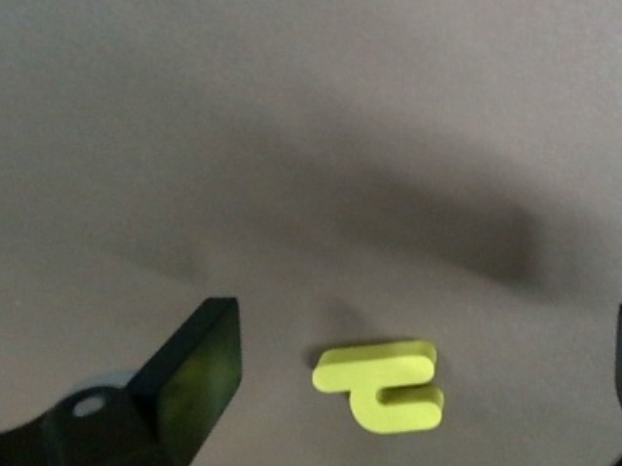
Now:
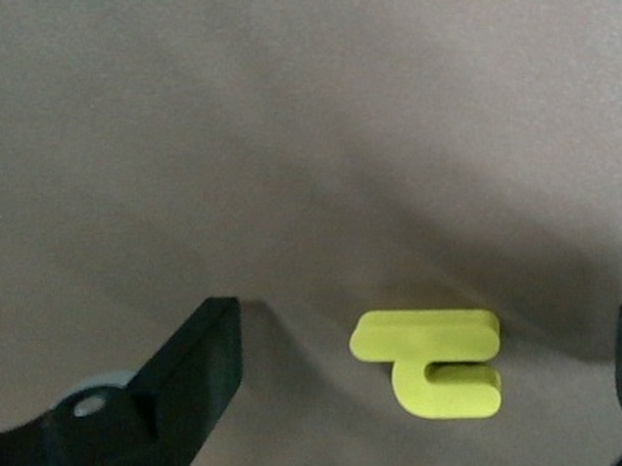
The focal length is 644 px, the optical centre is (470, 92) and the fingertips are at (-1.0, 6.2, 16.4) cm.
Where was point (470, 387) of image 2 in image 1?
[417, 405]
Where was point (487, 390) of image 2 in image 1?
[430, 407]
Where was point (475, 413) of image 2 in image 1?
[422, 426]
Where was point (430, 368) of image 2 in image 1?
[382, 393]
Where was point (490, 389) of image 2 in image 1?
[433, 406]
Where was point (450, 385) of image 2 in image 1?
[399, 405]
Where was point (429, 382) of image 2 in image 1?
[381, 404]
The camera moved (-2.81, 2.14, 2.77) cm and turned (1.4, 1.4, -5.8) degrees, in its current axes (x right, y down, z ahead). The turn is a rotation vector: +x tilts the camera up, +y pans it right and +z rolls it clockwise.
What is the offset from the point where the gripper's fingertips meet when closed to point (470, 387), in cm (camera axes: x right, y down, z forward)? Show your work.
Same point in image 1: (417, 405)
Lens distortion: small
With the camera's turn undone = (417, 405) rotated by (-1.4, -1.4, 5.8) degrees = (368, 418)
Disparity in x = 368 − 470 = -102 px
Pixels from centre = 368 − 470 = -102 px
Depth = (focal length × move right − pixels from centre × move ahead) / disparity = (644 × (-2.81) − (-102) × 2.77) / (-102) = (-1809.64 − (-282.54)) / (-102) = -1527.1 / (-102) = 15.0 cm
Right of the camera = (x − centre x) × depth / focal length = (470 − 470) × 15.0 / 644 = 0.0 cm
Down from the camera = (y − centre y) × depth / focal length = (387 − 92) × 15.0 / 644 = 6.9 cm
From the fingertips = (right, down, depth) − fingertips = (0.0, 6.9, 15.0) − (-1.0, 6.2, 16.4) = (1.0, 0.7, -1.4) cm
Between the fingers? yes
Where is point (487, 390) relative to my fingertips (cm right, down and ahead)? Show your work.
Same point in image 1: (430, 407)
Lens distortion: small
With the camera's turn undone = (430, 407) rotated by (-1.4, -1.4, 5.8) degrees = (381, 421)
Disparity in x = 381 − 487 = -106 px
Pixels from centre = 381 − 470 = -89 px
Depth = (focal length × move right − pixels from centre × move ahead) / disparity = (644 × (-2.81) − (-89) × 2.77) / (-106) = (-1809.64 − (-246.53)) / (-106) = -1563.11 / (-106) = 14.7 cm
Right of the camera = (x − centre x) × depth / focal length = (487 − 470) × 14.7 / 644 = 0.4 cm
Down from the camera = (y − centre y) × depth / focal length = (390 − 92) × 14.7 / 644 = 6.8 cm
From the fingertips = (right, down, depth) − fingertips = (0.4, 6.8, 14.7) − (-1.0, 6.2, 16.4) = (1.4, 0.6, -1.7) cm
Between the fingers? yes
